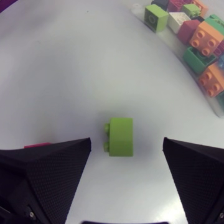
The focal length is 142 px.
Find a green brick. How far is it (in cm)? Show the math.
Location: (121, 137)
Edge pixels: (118, 117), (118, 156)
Size in pixels = 156 - 117 = 39 px
True size ≈ 3.1 cm
Distance from the camera = focal length · true size / size in pixels = 142 · 3.1 / 39 = 11.3 cm
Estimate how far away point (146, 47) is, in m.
0.182
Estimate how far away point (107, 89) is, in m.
0.158
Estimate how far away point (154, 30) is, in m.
0.189
